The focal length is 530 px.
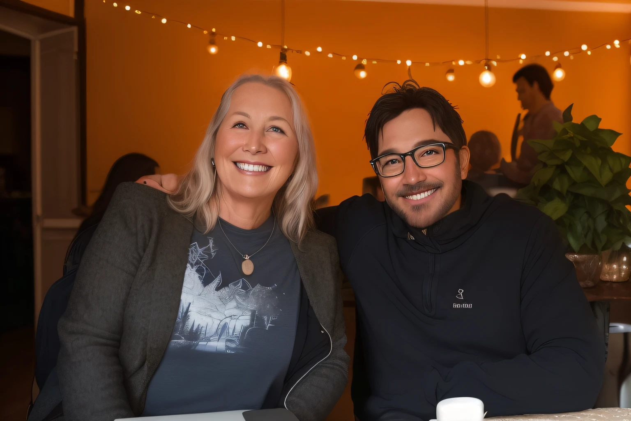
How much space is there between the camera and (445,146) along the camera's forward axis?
1610 millimetres

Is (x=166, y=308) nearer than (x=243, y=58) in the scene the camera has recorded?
Yes

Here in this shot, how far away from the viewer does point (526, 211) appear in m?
1.62

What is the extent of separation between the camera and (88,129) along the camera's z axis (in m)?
3.96

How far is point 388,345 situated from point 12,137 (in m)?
3.35

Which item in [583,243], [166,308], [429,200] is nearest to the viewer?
[166,308]

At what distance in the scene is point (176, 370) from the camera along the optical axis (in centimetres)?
132

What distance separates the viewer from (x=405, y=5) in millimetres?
4598

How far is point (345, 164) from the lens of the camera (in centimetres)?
459

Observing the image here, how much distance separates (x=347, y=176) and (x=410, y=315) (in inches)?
124

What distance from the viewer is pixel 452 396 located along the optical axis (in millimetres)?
1308

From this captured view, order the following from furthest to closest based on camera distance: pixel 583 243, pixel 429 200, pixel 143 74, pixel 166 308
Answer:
pixel 143 74 > pixel 583 243 > pixel 429 200 > pixel 166 308

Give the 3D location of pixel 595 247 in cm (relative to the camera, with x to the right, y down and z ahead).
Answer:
(106, 14, 200)

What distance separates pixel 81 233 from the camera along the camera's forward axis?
5.34 feet

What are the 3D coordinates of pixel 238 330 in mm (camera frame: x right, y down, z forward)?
(-201, 312, 1369)

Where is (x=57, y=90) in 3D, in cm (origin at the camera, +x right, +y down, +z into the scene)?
(-187, -87, 381)

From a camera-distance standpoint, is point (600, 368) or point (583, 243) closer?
point (600, 368)

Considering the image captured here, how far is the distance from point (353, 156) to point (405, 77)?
83cm

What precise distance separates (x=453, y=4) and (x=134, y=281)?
421cm

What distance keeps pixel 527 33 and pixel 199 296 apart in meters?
4.35

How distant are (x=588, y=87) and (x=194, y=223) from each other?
4373 millimetres

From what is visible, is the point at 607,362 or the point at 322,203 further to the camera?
the point at 322,203

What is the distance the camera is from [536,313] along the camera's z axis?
4.79 ft
